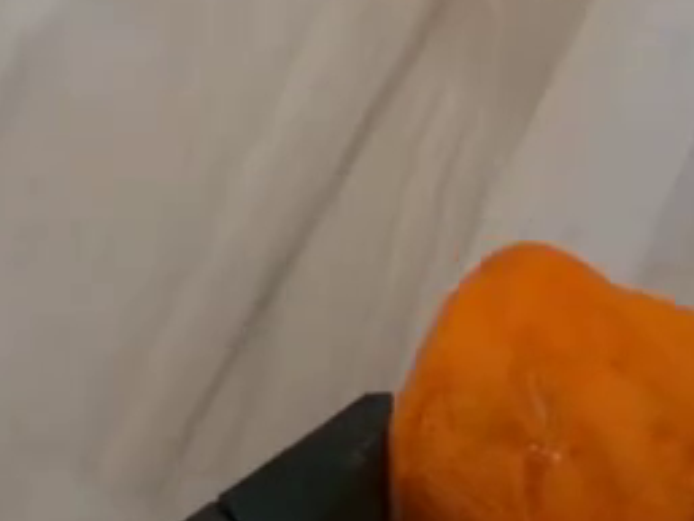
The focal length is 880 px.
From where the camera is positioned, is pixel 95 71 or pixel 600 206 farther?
pixel 95 71

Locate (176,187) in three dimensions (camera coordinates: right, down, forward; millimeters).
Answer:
(-27, -12, 149)

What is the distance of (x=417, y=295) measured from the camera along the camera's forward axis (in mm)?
134

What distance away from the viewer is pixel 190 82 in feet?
0.513

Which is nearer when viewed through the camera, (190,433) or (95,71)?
(190,433)

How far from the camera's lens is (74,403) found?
13.9cm

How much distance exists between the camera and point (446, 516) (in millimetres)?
85

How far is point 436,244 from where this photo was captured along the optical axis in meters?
0.136

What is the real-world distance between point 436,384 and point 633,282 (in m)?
0.052

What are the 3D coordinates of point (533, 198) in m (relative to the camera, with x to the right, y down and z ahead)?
(0.030, -0.010, 0.135)

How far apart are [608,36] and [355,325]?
65 millimetres

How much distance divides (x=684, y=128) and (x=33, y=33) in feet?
0.383

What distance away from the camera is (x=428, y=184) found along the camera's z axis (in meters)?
0.140

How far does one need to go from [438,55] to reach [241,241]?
46 mm

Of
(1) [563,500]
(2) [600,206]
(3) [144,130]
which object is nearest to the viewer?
(1) [563,500]

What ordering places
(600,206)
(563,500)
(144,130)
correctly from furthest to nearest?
(144,130) > (600,206) > (563,500)

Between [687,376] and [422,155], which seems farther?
[422,155]

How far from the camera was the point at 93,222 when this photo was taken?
15.0 centimetres

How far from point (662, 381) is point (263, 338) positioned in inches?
2.69

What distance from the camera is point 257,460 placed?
0.130 meters

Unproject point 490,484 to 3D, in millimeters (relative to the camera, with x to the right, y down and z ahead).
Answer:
(14, 22, 83)

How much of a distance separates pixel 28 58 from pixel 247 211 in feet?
0.176

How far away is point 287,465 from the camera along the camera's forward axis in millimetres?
83
